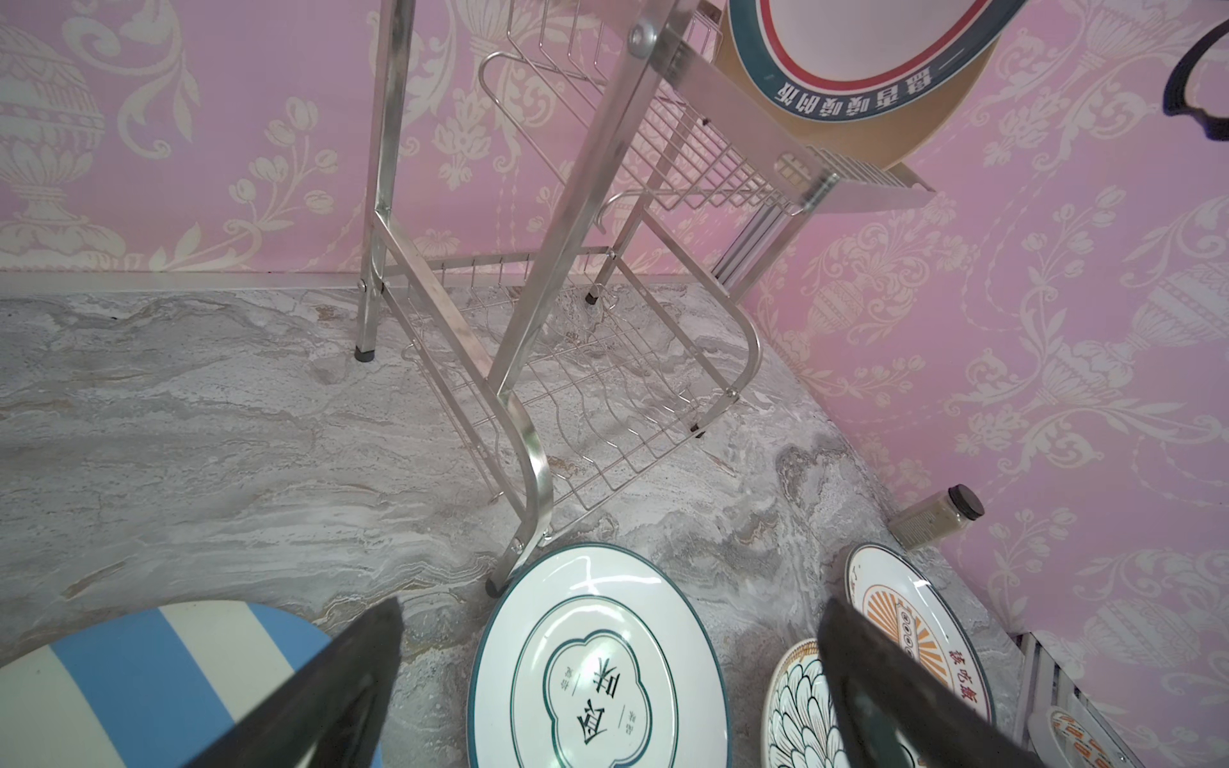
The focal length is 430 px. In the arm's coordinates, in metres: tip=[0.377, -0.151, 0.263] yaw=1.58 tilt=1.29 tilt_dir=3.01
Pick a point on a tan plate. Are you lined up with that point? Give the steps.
Tan plate: pixel (898, 129)
Spot straight below the gripper: (409, 766)
Error right in the picture ~ 0.173 m
Error up in the picture ~ 0.285 m
Picture right, in the arm's axes = (cos(yaw), sin(yaw)) = (cos(1.58), sin(1.58)) = (-0.009, 1.000)
Picture up, in the arm's axes = (-sin(yaw), cos(yaw)) = (-1.000, -0.009)
Move = error right * picture right + error up * picture up = 0.173 * (-0.009, 1.000) + 0.285 * (-1.000, -0.009) = (-0.287, 0.170) m
Target = tip + move = (0.377, -0.151) + (-0.287, 0.170) = (0.090, 0.019) m
Distance to move = sqrt((-0.287)**2 + 0.170**2) = 0.334 m
Lined up (within 0.02 m)? 0.334 >= 0.02, so no
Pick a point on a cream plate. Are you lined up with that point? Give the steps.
Cream plate: pixel (595, 686)
Spot straight below the gripper: (409, 766)
Error right in the picture ~ 0.118 m
Error up in the picture ~ 0.047 m
Picture right, in the arm's axes = (cos(yaw), sin(yaw)) = (cos(1.58), sin(1.58)) = (-0.009, 1.000)
Picture up, in the arm's axes = (-sin(yaw), cos(yaw)) = (-1.000, -0.009)
Move = error right * picture right + error up * picture up = 0.118 * (-0.009, 1.000) + 0.047 * (-1.000, -0.009) = (-0.048, 0.118) m
Target = tip + move = (0.377, -0.151) + (-0.048, 0.118) = (0.329, -0.033) m
Distance to move = sqrt((-0.048)**2 + 0.118**2) = 0.127 m
Lined up (within 0.02 m)? 0.127 >= 0.02, so no
